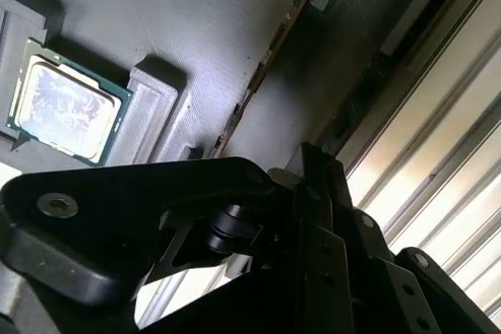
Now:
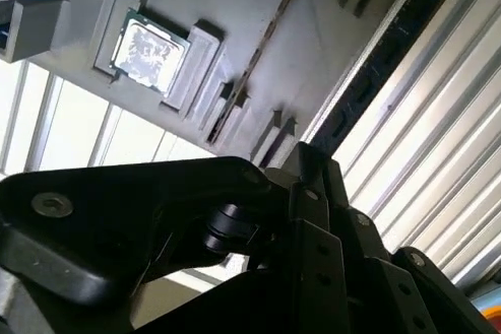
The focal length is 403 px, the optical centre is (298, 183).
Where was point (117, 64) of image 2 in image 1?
[18, 123]
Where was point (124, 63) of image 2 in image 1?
[28, 122]
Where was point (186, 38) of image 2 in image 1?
[124, 85]
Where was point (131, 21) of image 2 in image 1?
[33, 59]
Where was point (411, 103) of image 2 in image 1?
[465, 176]
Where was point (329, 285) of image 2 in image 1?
on the gripper
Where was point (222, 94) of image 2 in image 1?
hidden
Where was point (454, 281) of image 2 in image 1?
out of view
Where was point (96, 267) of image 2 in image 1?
on the gripper
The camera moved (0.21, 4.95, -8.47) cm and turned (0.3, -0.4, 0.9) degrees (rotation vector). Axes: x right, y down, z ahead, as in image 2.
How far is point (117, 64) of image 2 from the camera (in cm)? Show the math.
Match in image 1: (18, 123)
Lens distortion: small
Corrected for the turn = (18, 123) rotated by (-0.3, 0.4, -0.9) degrees = (21, 130)
Shift in x = 21 - 117 = -96 px
Pixels from centre = 21 - 298 = -277 px
Depth = (focal length * move right - pixels from centre * move ahead) / shift = (403 * 0.21 - (-277) * (-8.47)) / (-96) = (84.63 - 2346.19) / (-96) = -2261.56 / (-96) = 23.6 cm
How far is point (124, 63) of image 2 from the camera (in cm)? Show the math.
Match in image 1: (28, 122)
Lens distortion: small
Corrected for the turn = (28, 122) rotated by (-0.3, 0.4, -0.9) degrees = (31, 129)
Shift in x = 31 - 124 = -93 px
Pixels from centre = 31 - 298 = -267 px
Depth = (focal length * move right - pixels from centre * move ahead) / shift = (403 * 0.21 - (-267) * (-8.47)) / (-93) = (84.63 - 2261.49) / (-93) = -2176.86 / (-93) = 23.4 cm
